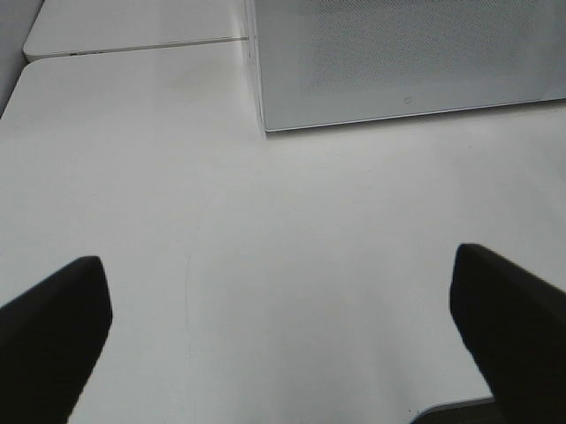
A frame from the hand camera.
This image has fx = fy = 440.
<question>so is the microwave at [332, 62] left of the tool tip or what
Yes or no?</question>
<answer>no</answer>
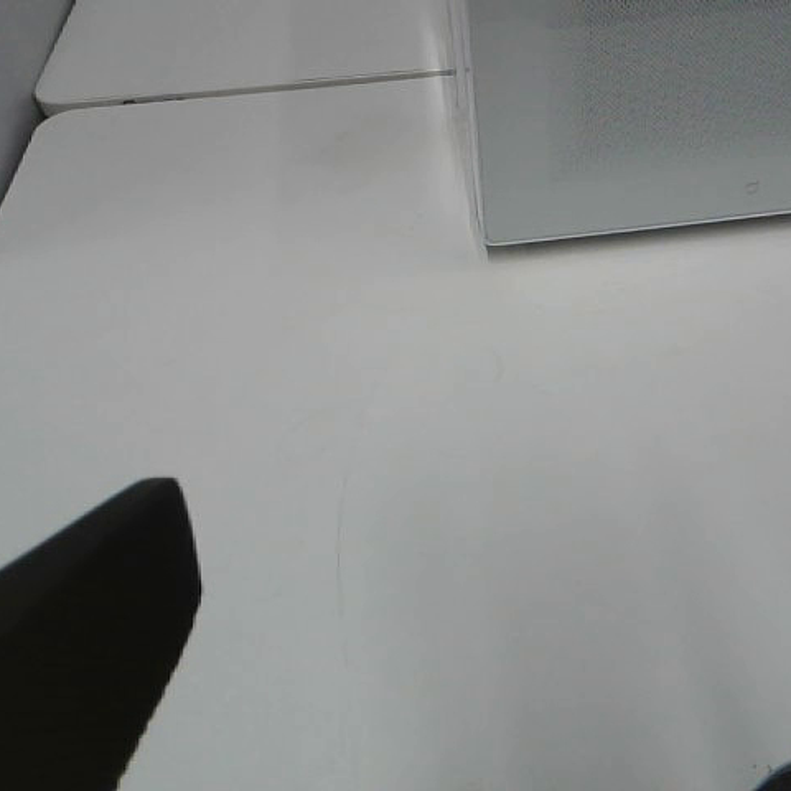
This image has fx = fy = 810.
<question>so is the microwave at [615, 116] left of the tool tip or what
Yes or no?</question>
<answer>no</answer>
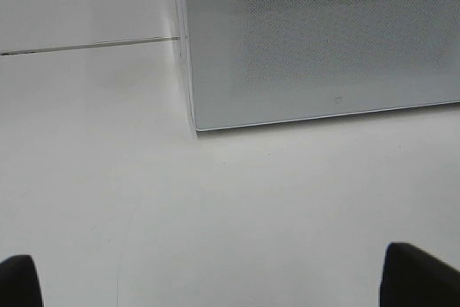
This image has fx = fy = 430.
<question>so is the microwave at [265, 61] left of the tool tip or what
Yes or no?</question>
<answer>no</answer>
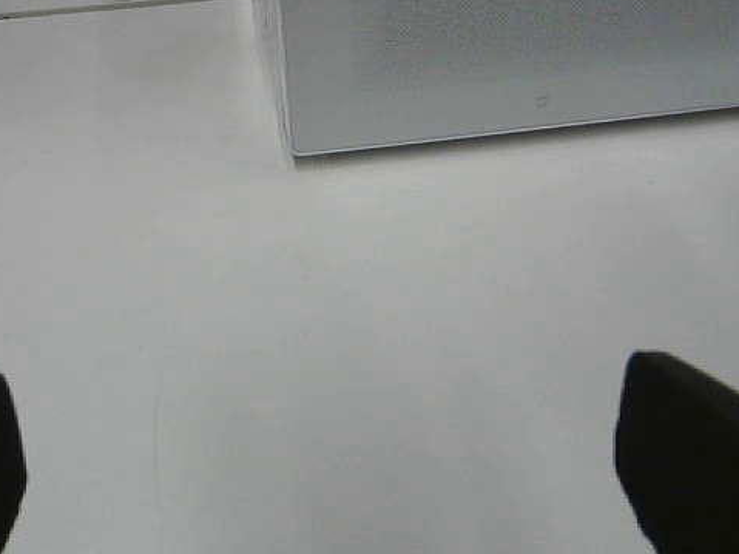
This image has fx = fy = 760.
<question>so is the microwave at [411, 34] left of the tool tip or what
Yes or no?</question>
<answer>no</answer>
